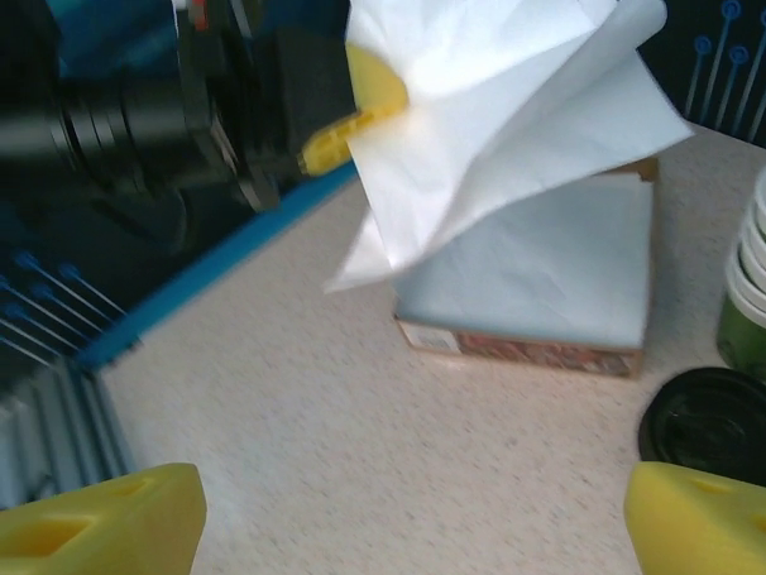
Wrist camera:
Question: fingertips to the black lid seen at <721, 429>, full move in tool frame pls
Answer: right: 215 millimetres / down: 154 millimetres / forward: 198 millimetres

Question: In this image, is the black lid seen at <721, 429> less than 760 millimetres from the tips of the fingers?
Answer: yes

